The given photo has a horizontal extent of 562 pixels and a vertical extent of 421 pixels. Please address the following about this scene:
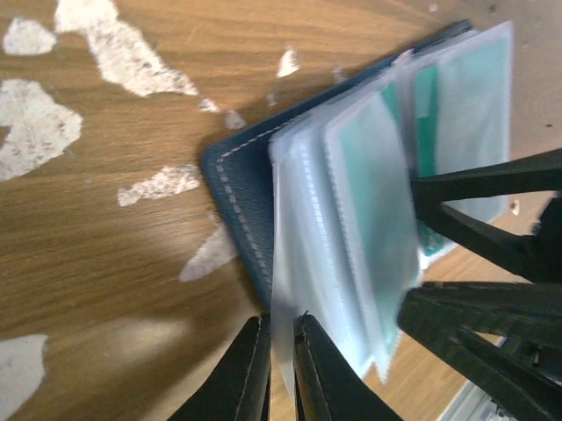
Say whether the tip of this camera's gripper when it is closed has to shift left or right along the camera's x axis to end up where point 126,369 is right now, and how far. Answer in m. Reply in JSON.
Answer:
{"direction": "left", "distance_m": 0.037}

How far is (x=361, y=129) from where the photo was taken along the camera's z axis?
0.331 feet

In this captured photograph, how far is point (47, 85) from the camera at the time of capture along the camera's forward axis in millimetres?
63

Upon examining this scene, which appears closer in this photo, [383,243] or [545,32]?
[383,243]

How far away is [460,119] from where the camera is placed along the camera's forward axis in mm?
149

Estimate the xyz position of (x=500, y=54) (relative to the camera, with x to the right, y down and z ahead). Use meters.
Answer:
(0.100, -0.072, 0.155)

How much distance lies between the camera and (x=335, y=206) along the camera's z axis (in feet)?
0.323

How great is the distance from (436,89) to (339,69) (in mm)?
50

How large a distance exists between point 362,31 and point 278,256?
8.4cm

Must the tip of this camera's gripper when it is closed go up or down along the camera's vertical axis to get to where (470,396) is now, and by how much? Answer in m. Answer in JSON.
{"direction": "down", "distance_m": 0.113}

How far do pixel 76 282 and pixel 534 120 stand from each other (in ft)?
1.086

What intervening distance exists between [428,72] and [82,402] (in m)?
0.151

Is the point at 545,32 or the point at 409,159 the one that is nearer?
the point at 409,159

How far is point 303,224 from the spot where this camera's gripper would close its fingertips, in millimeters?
32

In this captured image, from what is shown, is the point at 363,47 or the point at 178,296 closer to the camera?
the point at 178,296

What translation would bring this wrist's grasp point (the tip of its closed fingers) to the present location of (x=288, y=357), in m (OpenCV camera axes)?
(0.002, 0.009, 0.008)

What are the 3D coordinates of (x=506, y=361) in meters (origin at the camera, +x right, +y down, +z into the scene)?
(0.065, 0.043, 0.098)

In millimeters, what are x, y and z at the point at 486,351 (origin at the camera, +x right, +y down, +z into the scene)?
(59, 39, 97)

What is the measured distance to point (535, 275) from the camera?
0.152 m

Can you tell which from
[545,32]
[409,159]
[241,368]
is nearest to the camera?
[241,368]

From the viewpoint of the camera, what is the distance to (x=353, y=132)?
0.098 m

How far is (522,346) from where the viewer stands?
0.343 metres

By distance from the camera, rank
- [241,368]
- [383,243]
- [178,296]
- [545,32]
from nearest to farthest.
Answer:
[241,368], [178,296], [383,243], [545,32]

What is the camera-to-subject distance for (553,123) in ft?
1.044

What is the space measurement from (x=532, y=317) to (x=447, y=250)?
0.099 metres

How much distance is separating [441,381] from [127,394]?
213mm

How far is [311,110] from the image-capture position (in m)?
0.102
